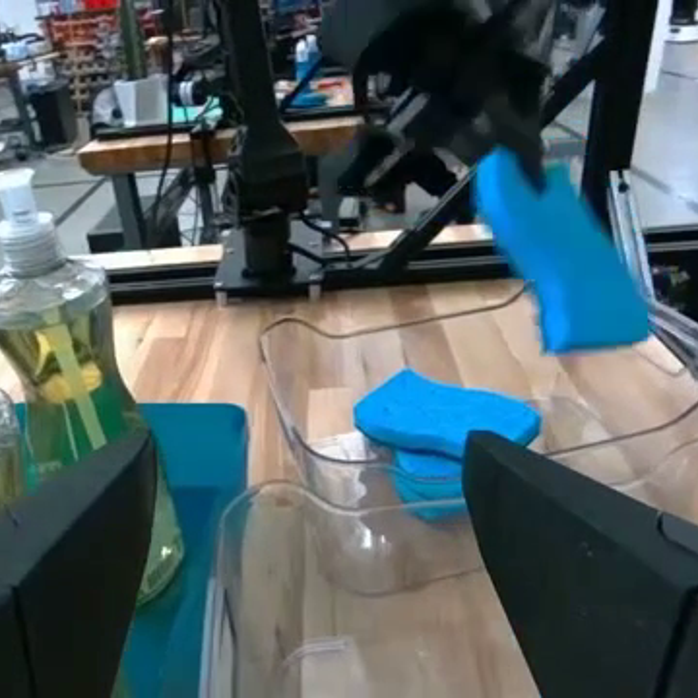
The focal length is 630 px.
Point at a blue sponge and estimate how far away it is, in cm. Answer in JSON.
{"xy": [555, 245], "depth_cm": 31.8}
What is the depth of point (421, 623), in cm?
34.3
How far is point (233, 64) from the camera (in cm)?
63.4
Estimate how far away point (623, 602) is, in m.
0.069
